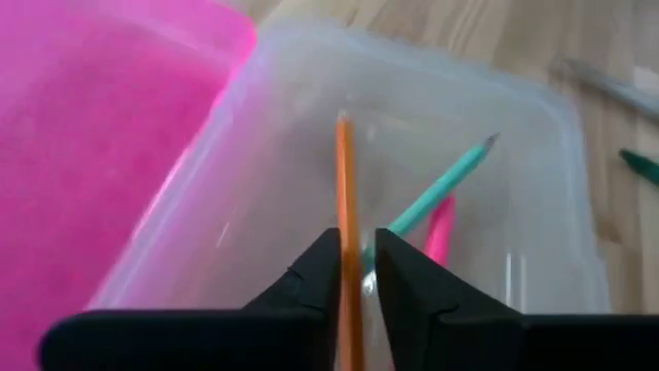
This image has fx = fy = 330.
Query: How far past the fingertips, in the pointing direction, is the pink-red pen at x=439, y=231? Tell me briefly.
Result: Roughly 1.4 centimeters.
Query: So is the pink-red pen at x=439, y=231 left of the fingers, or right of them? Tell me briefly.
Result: Easy: right.
